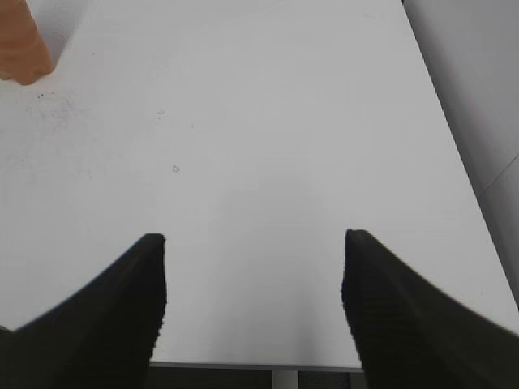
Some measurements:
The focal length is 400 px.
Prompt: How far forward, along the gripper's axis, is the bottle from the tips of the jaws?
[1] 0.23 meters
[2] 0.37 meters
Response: [2] 0.37 meters

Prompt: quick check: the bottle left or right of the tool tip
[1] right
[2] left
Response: [2] left

